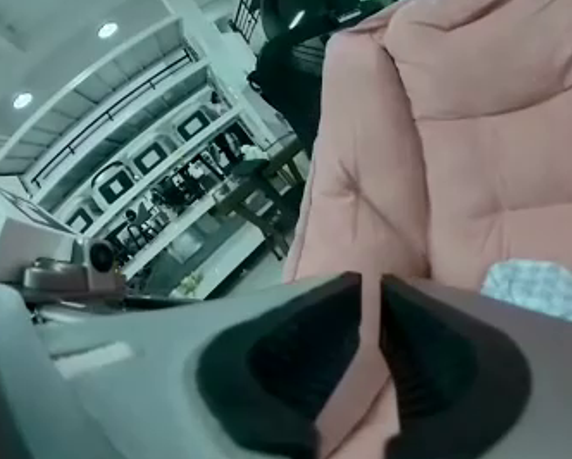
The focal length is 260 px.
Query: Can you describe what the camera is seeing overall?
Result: The view is tilted, with two dark gripper fingers at the bottom and a large padded pink seat on the right. Behind it is a big indoor space with shelving or railings, tables and ceiling lights. A bit of patterned fabric lies on the seat at the right edge.
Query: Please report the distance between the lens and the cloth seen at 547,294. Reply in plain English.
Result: Maybe 19.4cm.
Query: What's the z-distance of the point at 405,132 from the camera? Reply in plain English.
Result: It's about 36.9cm away.
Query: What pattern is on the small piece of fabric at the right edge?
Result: Light blue and white checks
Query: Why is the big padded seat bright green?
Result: The padded seat is actually pink, not bright green.
